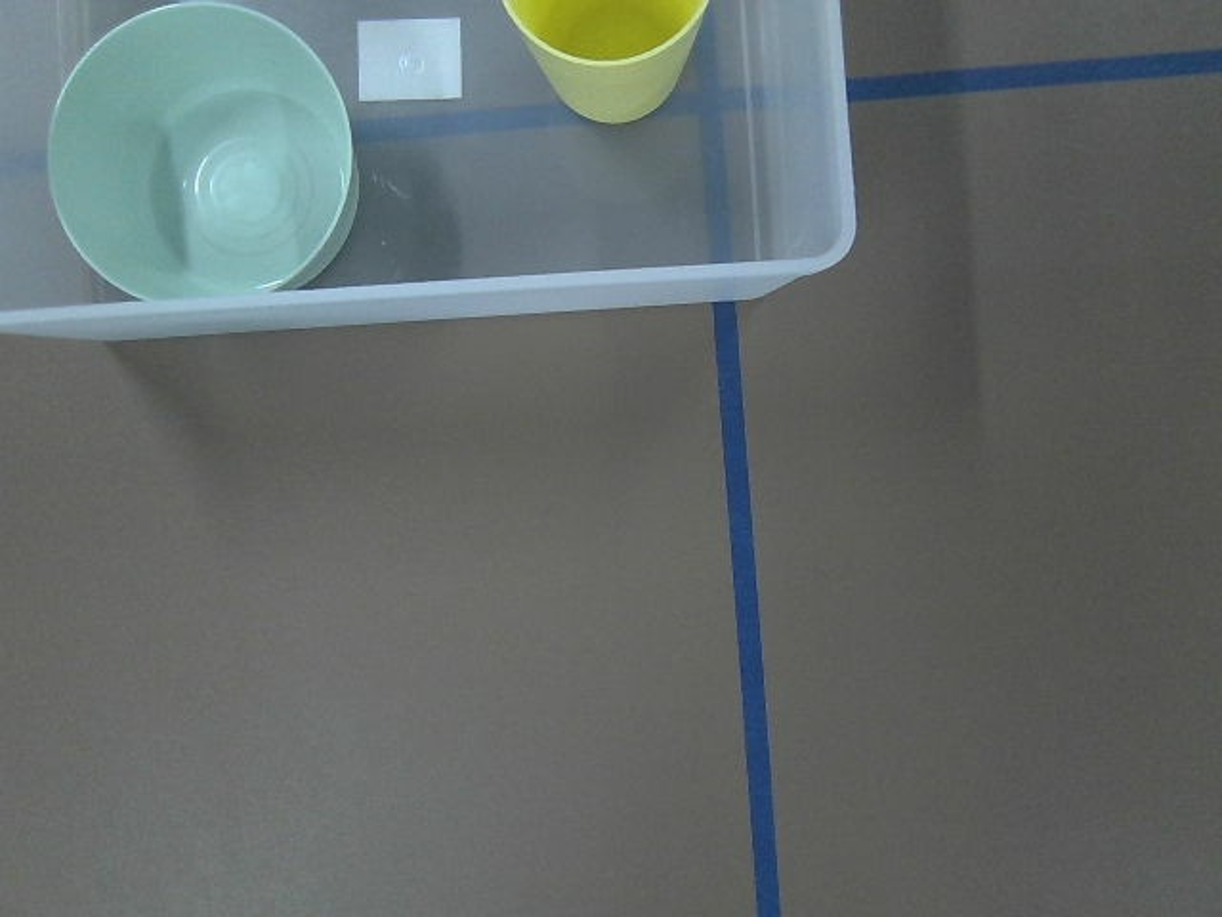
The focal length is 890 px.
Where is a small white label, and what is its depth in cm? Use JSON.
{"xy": [411, 56], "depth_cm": 38.1}
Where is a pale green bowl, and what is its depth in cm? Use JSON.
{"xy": [201, 153], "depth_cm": 38.1}
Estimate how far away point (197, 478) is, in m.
0.385
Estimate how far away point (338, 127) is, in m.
0.358
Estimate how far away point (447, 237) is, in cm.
38.1
